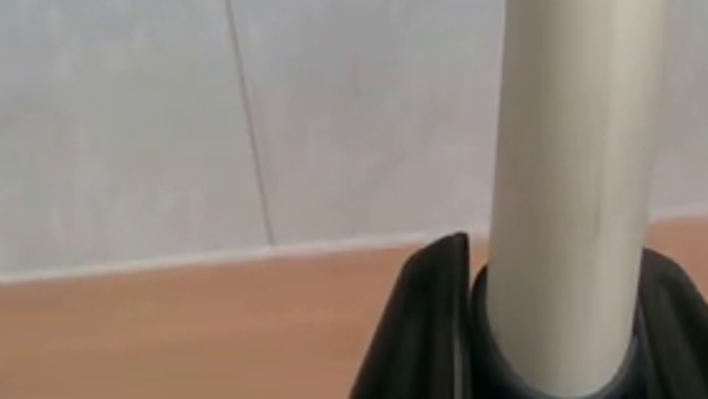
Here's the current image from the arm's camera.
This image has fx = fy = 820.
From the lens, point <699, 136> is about 69.7 cm away.
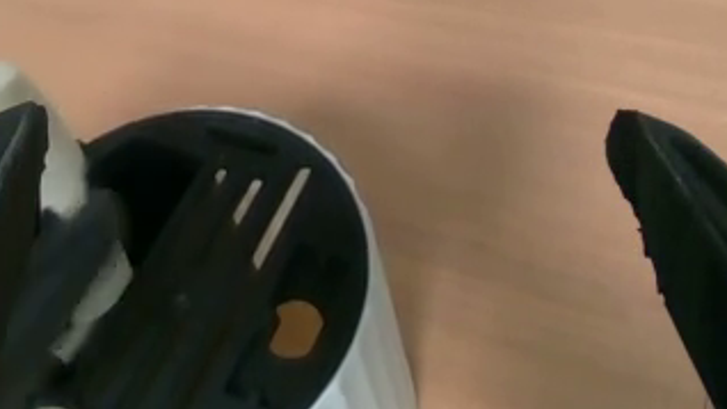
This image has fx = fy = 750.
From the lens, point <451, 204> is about 50.5 cm away.
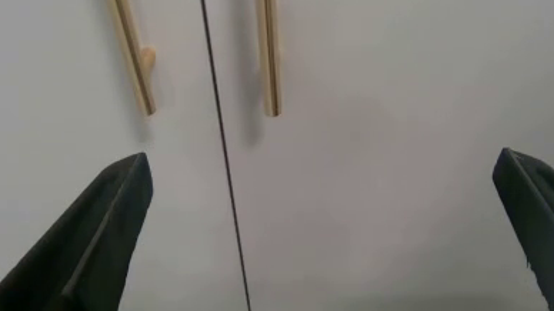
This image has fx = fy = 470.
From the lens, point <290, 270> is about 42.2 cm away.
